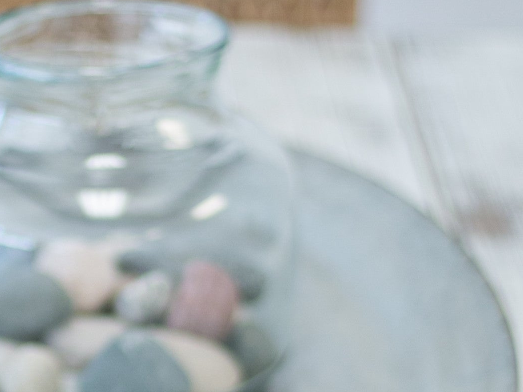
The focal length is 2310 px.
camera to the glass jar distance pls
I need it in m.
~1.22 m

distance from the glass jar seen at <102, 228> to the gray pebble seen at <134, 376>? I need it in m.
~0.09 m

